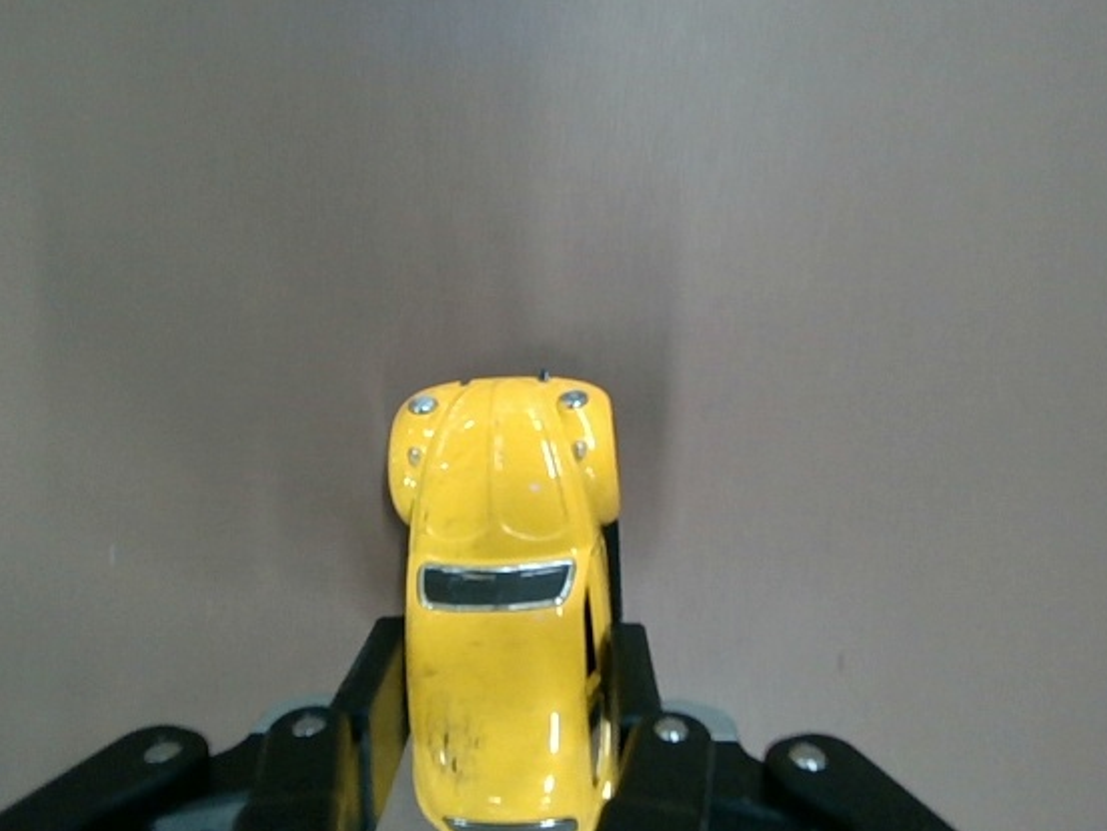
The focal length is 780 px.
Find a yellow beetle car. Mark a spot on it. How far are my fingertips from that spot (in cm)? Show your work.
Where the fingertips would meet: at (514, 665), depth ≈ 16.4 cm
Yellow beetle car: at (501, 461), depth ≈ 14.0 cm
Forward = object depth - fingertip depth = 14.0 - 16.4 = -2.4 cm
Right of the fingertips ≈ -0.1 cm
Down from the fingertips ≈ -4.6 cm
Total distance = sqrt(forward^2 + right^2 + down^2) = sqrt((-2.4)^2 + (-0.1)^2 + (-4.6)^2) = 5.2 cm
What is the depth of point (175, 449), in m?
0.171
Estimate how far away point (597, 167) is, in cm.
17.3
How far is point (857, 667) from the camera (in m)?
0.182
